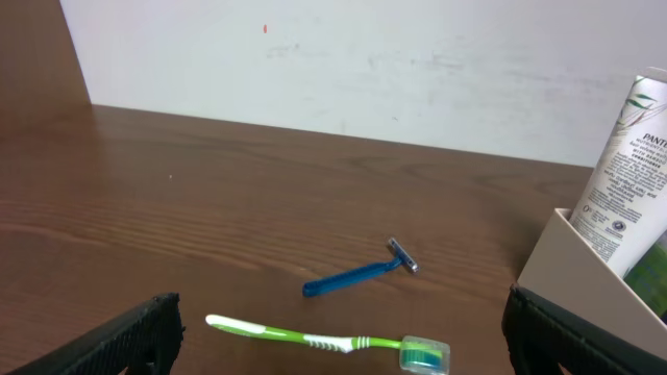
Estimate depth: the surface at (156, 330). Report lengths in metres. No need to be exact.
0.09 metres.
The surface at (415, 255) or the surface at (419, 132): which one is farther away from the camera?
The surface at (419, 132).
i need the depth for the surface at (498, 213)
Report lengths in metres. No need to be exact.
0.44 metres.
